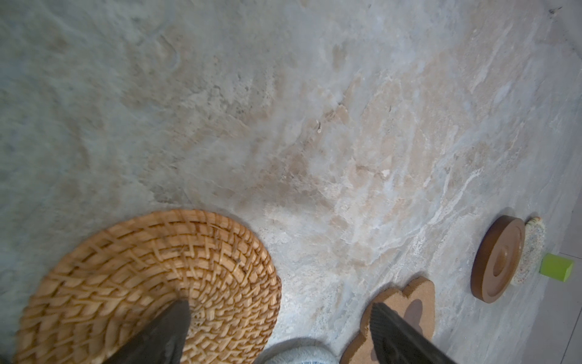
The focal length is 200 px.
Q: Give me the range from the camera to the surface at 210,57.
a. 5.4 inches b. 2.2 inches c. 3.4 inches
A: c. 3.4 inches
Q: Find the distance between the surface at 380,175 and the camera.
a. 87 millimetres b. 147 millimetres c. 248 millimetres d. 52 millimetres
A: b. 147 millimetres
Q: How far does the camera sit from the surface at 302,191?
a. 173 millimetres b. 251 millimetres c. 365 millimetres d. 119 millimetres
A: d. 119 millimetres
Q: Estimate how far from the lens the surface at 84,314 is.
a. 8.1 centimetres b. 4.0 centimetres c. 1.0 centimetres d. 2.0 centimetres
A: a. 8.1 centimetres
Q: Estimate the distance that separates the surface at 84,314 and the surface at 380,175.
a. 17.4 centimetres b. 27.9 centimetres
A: a. 17.4 centimetres
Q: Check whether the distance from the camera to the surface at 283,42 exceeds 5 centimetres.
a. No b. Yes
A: b. Yes
